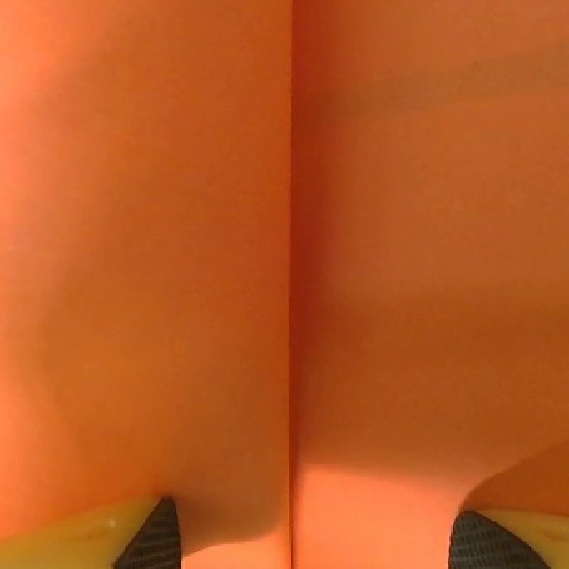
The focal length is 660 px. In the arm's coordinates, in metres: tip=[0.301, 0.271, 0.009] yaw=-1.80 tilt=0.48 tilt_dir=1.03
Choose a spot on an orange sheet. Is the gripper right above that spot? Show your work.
Orange sheet: pixel (463, 44)
Where the gripper would land: (331, 527)
Gap right in the image ≈ 0.016 m
Gap up in the image ≈ 0.063 m
Image right, in the arm's axes = (cos(yaw), sin(yaw)) = (cos(-1.80), sin(-1.80)) = (-0.227, -0.974)
Image up, in the arm's axes = (-sin(yaw), cos(yaw)) = (0.974, -0.227)
Move = gap right · image right + gap up · image up = 0.016 · (-0.227, -0.974) + 0.063 · (0.974, -0.227) = (0.058, -0.030) m
Goal = tip + move = (0.301, 0.271) + (0.058, -0.030) = (0.359, 0.241) m
Distance to move = √(0.058² + (-0.030)²) = 0.065 m
Lined up (within 0.02 m)? 0.065 ≥ 0.02, so no
